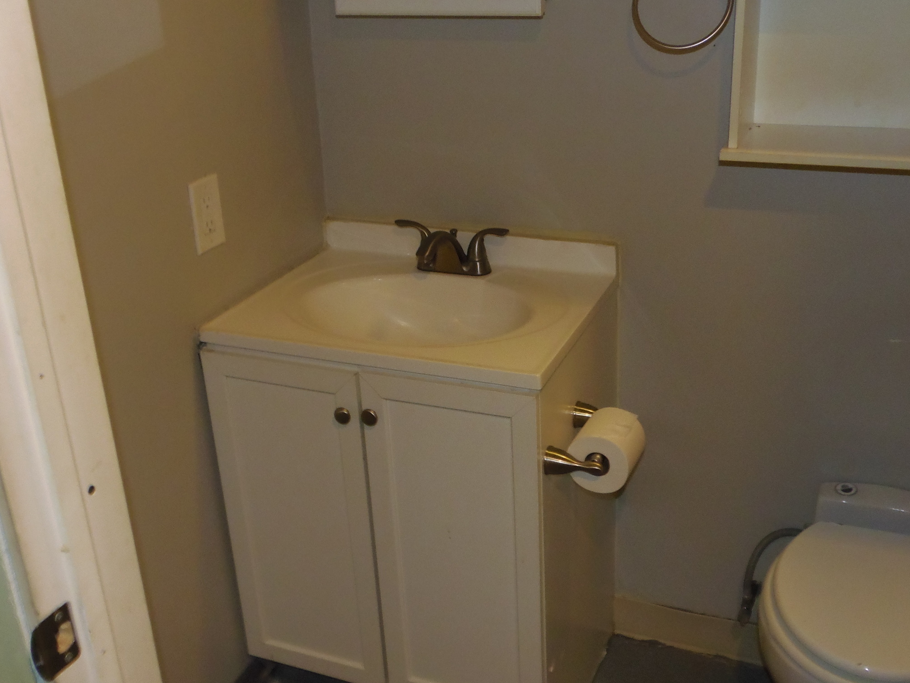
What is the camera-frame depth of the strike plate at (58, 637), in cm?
79.4
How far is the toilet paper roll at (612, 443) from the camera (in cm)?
156.0
